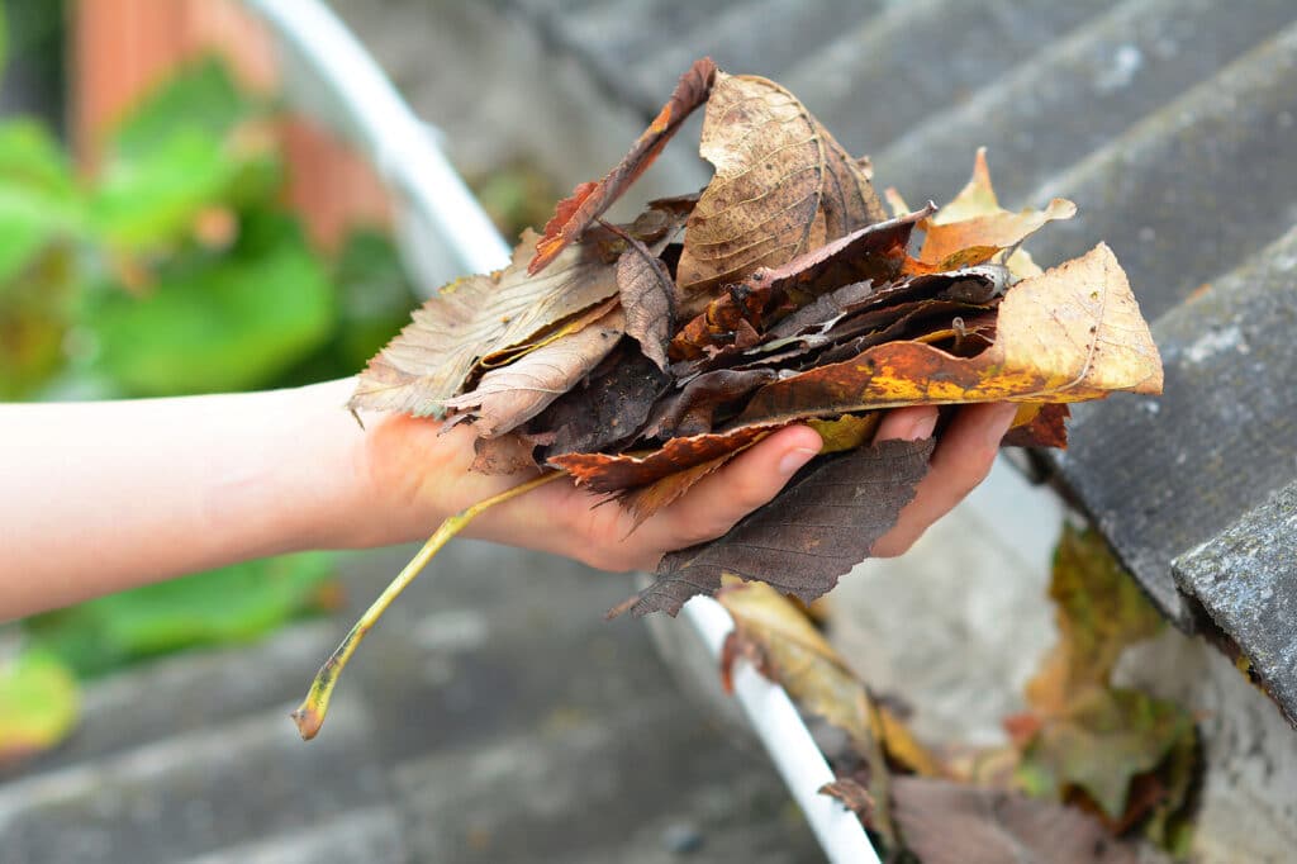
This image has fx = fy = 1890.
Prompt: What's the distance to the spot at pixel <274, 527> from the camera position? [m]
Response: 0.552m

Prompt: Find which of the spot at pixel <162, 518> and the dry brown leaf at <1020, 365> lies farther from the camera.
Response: the spot at pixel <162, 518>

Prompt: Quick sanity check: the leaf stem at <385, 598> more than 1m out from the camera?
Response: nope

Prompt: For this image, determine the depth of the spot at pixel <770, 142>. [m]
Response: 0.498m

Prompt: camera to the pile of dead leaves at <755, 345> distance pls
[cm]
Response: 47.7cm

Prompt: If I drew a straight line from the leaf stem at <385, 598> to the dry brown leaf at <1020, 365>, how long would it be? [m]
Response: 0.168m

